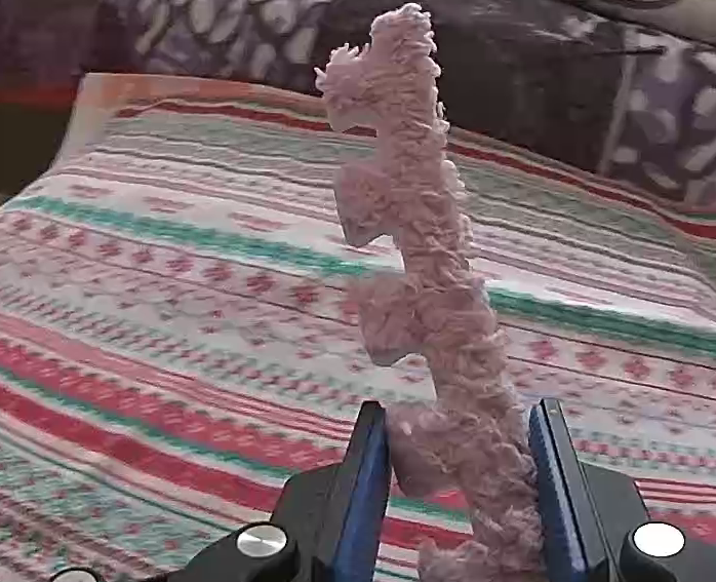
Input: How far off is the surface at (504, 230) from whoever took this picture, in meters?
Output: 0.416 meters from the camera.
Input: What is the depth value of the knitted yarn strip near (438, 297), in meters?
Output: It's about 0.125 meters away.
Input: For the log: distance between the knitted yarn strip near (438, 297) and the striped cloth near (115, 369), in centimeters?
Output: Around 26.9 centimeters.
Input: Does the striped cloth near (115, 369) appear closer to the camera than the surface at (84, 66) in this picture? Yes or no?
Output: yes
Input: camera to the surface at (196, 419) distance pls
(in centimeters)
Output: I'd say 32.0 centimeters.
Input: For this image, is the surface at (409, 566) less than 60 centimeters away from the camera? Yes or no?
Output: yes
